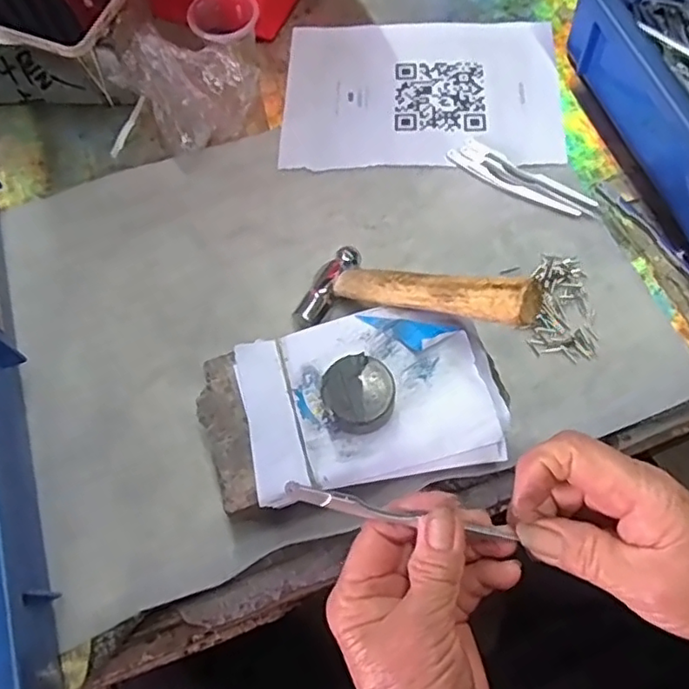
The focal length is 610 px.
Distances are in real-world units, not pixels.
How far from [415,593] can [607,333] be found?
0.220 meters

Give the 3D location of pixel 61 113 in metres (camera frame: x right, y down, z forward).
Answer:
(-0.222, -0.181, 0.474)

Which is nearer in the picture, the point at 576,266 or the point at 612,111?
the point at 576,266

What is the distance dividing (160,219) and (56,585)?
24.4 centimetres

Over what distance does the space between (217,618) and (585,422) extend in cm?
24.0

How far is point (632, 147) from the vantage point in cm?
43.5

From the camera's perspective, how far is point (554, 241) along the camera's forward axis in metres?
0.412

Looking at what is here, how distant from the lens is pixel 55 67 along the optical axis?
0.440m

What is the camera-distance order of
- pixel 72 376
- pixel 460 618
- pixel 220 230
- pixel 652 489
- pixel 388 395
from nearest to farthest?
pixel 652 489
pixel 460 618
pixel 388 395
pixel 72 376
pixel 220 230

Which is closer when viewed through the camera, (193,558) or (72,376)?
(193,558)

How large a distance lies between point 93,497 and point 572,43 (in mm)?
471

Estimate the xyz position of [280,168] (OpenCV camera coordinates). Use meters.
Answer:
(-0.047, -0.129, 0.443)

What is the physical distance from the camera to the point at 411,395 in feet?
1.088

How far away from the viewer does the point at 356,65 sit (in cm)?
47.8

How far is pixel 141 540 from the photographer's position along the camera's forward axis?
1.134ft

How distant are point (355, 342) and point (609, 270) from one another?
0.602 ft

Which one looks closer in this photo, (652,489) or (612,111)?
(652,489)

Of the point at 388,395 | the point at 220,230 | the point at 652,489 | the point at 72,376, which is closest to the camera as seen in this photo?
the point at 652,489

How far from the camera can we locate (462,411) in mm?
326

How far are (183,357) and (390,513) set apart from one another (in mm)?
185

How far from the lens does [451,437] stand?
1.057 ft

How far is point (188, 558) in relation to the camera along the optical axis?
0.339m

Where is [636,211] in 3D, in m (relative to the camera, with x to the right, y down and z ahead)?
(0.201, -0.091, 0.418)
